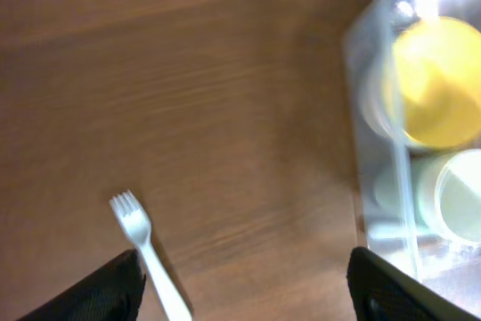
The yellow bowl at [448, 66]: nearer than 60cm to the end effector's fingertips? yes
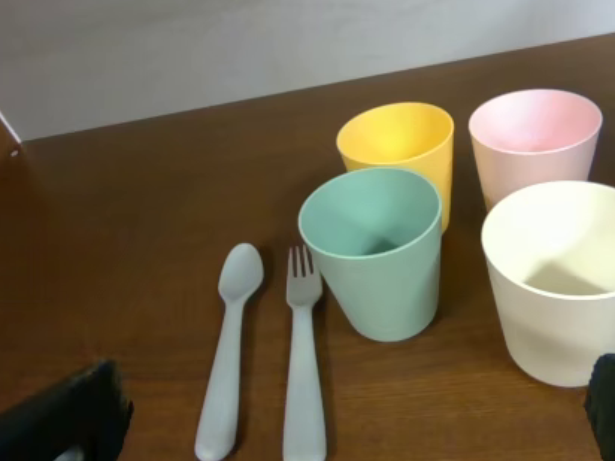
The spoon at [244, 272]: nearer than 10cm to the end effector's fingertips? no
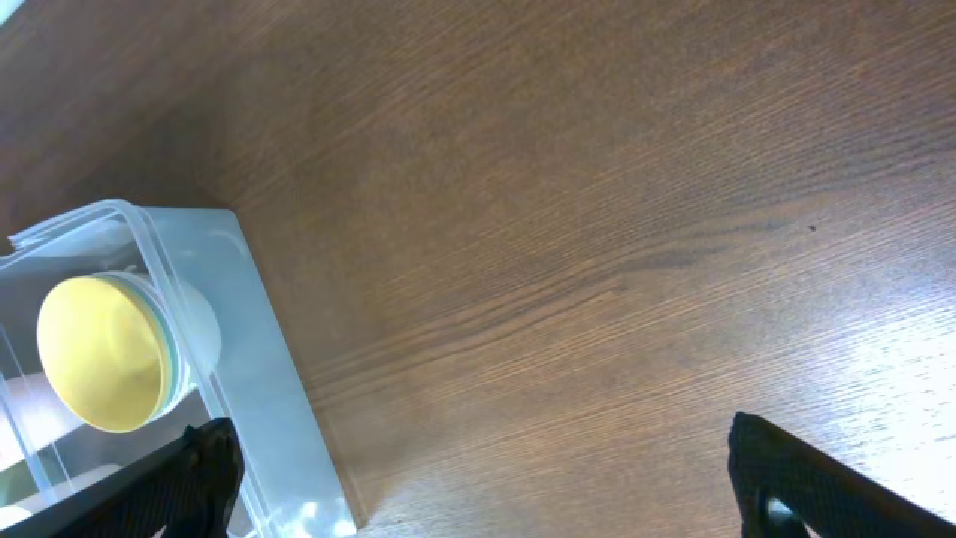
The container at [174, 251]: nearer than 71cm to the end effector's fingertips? yes
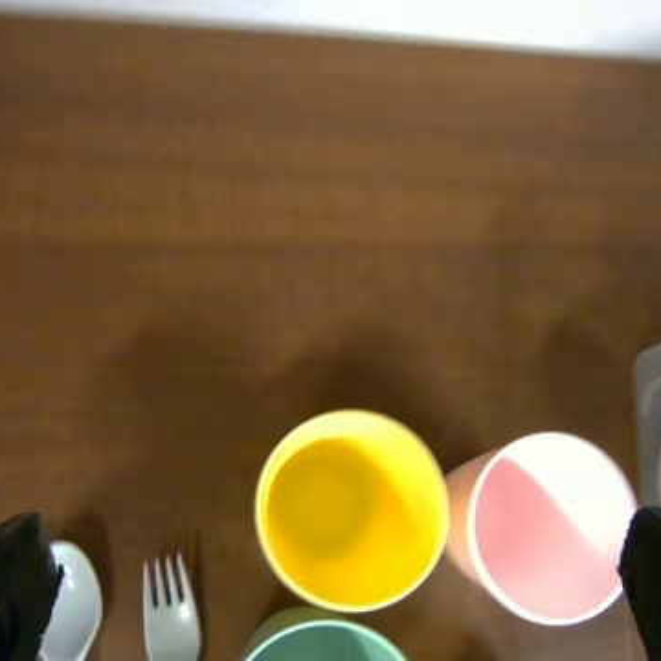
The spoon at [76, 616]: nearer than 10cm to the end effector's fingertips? no
